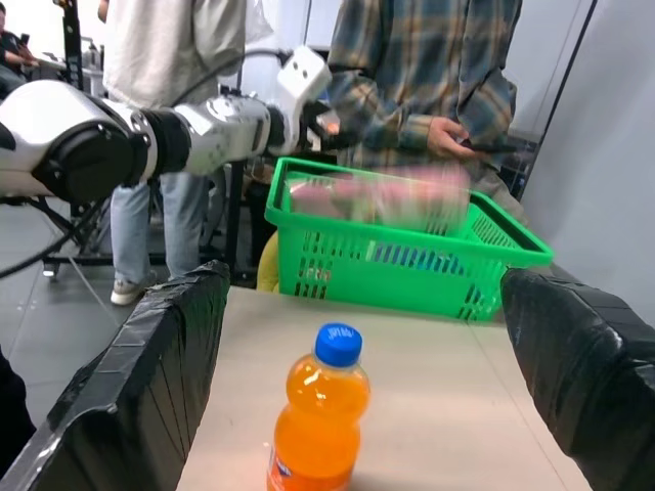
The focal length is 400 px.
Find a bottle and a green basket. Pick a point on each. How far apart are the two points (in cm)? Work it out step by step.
Bottle: at (314, 452), depth ≈ 26.1 cm
Green basket: at (338, 260), depth ≈ 56.5 cm
Offset in the image plane ≈ 11.8 cm
Depth offset = 56.5 - 26.1 = 30.4 cm
Distance = √(offset in the image plane² + depth offset²) = √(11.8² + 30.4²) = 32.6 cm
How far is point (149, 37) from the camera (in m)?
1.046
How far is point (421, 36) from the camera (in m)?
0.863
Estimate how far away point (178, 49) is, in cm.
105.8
